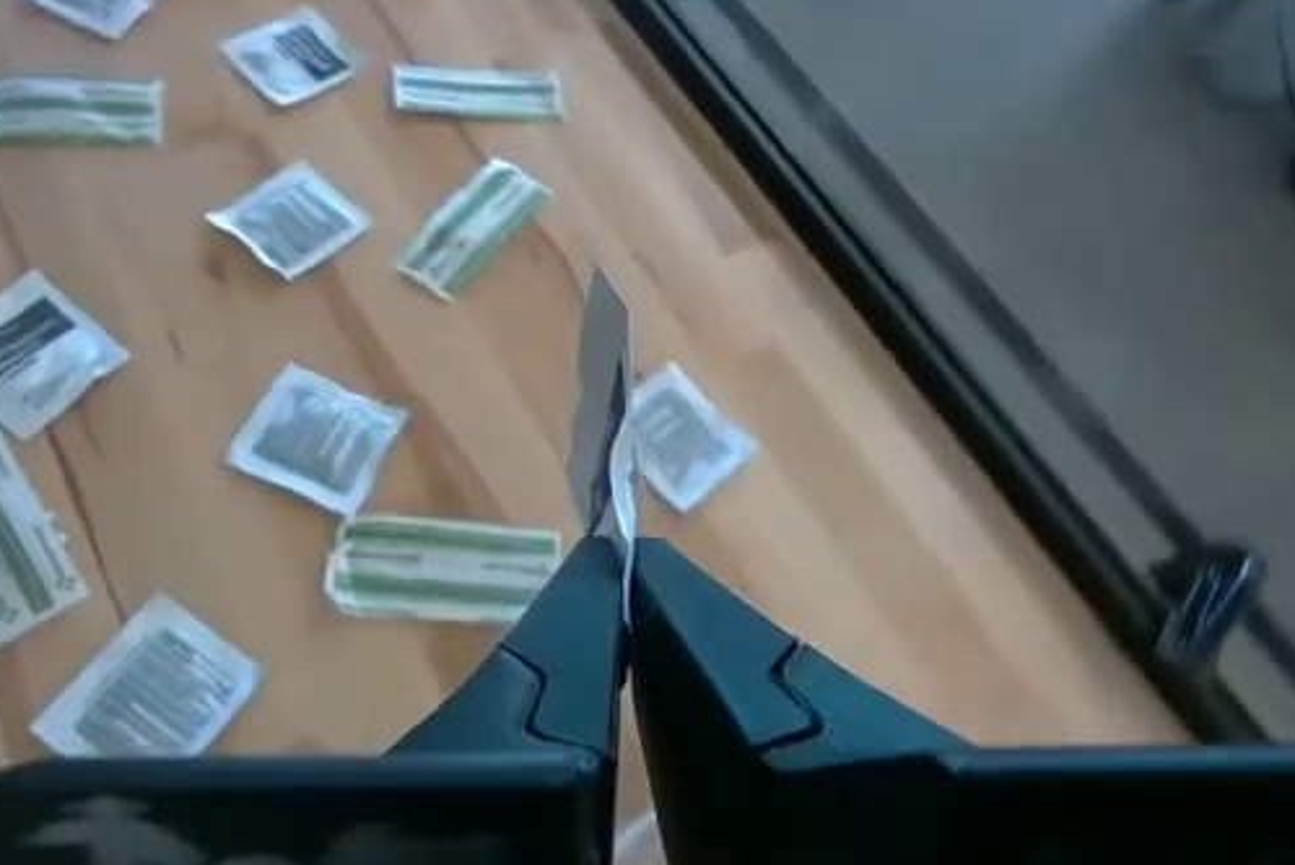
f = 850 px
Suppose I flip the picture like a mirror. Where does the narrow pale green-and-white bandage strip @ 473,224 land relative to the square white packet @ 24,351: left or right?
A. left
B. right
A. left
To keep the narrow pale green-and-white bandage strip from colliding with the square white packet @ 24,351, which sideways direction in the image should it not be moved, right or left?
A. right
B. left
B. left
